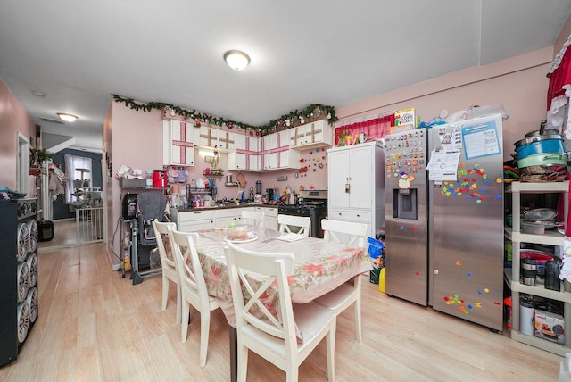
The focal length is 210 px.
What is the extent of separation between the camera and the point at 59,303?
2.31 m

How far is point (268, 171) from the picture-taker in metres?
5.16

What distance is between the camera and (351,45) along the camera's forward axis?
7.24 ft

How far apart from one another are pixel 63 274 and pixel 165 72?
10.6 ft

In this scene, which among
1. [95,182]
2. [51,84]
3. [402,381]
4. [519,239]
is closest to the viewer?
[402,381]

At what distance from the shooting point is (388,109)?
10.8ft

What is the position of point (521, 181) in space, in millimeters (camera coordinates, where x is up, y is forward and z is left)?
(75, 1704, -1900)

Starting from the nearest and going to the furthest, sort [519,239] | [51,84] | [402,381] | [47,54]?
[402,381]
[519,239]
[47,54]
[51,84]

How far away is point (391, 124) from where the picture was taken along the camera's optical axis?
10.6 feet

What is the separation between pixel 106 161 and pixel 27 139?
135 centimetres

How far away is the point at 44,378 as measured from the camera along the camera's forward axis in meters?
1.38

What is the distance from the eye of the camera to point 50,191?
18.8ft

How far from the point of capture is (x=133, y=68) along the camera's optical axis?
2551 millimetres

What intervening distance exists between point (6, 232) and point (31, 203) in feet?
2.09

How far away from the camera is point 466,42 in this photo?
2.16 m

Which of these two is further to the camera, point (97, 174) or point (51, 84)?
point (97, 174)

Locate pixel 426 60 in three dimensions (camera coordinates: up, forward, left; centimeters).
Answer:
(153, 247, -164)

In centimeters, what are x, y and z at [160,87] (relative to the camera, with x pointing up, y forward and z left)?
(148, 305, 181)

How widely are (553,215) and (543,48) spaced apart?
1.82m

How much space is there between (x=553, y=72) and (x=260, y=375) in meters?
3.52

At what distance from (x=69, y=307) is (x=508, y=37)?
5.21 m

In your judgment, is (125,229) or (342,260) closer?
(342,260)

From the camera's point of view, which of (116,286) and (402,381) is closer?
(402,381)
